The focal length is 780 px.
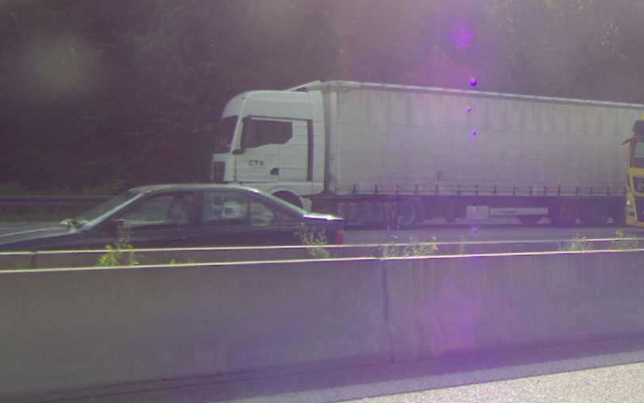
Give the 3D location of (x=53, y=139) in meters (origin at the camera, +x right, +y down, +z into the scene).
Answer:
(-12.09, -2.82, 39.07)

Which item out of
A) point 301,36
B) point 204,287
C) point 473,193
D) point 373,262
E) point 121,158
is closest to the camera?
point 204,287

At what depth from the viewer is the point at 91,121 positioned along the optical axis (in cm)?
3427

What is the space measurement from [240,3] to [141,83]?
655cm

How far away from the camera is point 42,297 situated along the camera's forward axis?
18.8ft

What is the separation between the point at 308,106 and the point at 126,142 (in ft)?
66.4

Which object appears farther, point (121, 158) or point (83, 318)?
point (121, 158)

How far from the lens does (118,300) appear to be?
584 cm

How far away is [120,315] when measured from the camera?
586 cm

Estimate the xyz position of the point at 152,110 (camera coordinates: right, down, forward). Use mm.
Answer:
(-7302, -3907, 36661)

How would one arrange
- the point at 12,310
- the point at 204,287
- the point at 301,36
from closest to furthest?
1. the point at 12,310
2. the point at 204,287
3. the point at 301,36

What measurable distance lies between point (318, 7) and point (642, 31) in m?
22.0

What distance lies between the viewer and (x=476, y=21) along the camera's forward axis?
44.1 meters

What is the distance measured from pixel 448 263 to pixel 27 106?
40.5m

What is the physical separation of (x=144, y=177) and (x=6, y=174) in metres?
6.25

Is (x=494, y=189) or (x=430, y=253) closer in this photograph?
(x=430, y=253)

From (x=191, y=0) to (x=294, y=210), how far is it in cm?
2470

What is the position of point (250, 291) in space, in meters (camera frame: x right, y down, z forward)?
(-0.52, 0.66, 6.19)

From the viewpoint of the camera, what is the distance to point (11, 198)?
992 inches

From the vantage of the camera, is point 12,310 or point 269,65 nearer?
point 12,310

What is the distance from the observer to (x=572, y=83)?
40.5 metres

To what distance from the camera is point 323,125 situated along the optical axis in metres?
21.6

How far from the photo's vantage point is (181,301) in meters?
5.98
